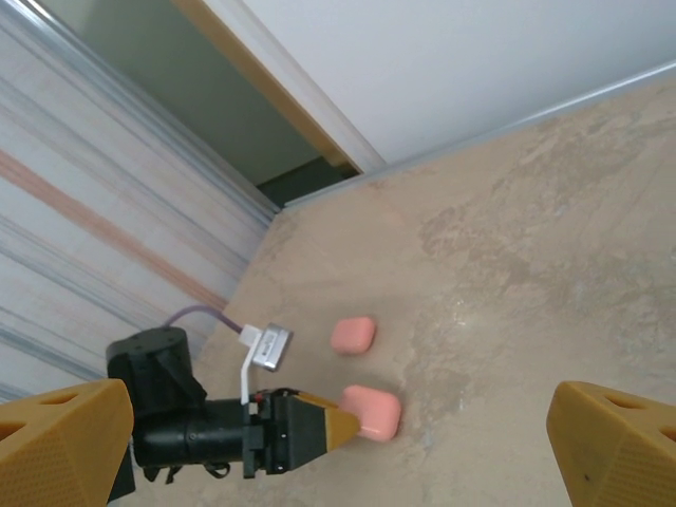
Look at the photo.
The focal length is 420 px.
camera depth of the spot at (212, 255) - 906 millimeters
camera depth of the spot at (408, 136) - 760 millimeters
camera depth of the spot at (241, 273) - 947 millimeters
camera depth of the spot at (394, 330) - 475 millimeters
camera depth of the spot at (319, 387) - 505 millimeters
